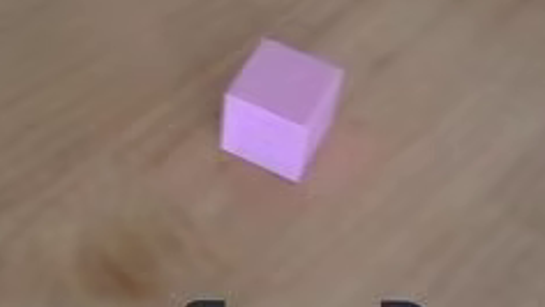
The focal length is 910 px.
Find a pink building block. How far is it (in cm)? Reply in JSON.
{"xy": [280, 100], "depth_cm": 30.0}
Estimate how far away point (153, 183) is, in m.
0.312
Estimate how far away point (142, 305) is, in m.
0.283
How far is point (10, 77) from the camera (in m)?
0.337
